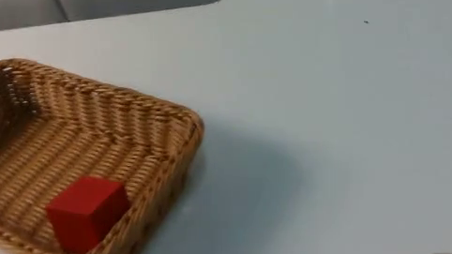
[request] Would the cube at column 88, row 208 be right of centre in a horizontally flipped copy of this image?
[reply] yes
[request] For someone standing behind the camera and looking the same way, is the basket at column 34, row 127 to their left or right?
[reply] left
